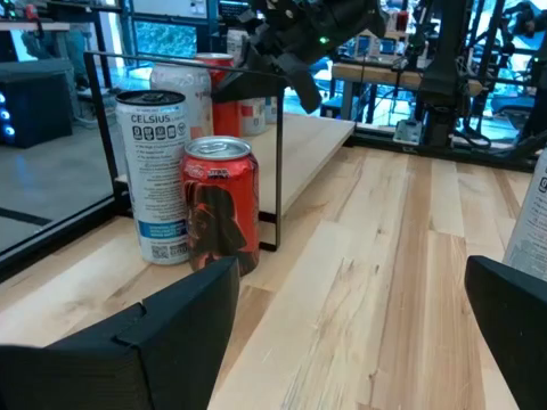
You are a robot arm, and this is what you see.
Were the photo printed and hung upside down on a wall, which of the white can @ (180,79) or the red can @ (220,174) would be seen nearer the ceiling?
the red can

With the gripper at the image centre, which of its sides is less likely to bump the white can @ (180,79), left or right?
right

A graduated filter darkens the photo progressively toward its top edge. Which of the white can @ (180,79) or the red can @ (220,174) gets darkened more?
the white can

If this image is rotated 90 degrees counterclockwise, would the white can @ (180,79) end up below or above the gripper?
below

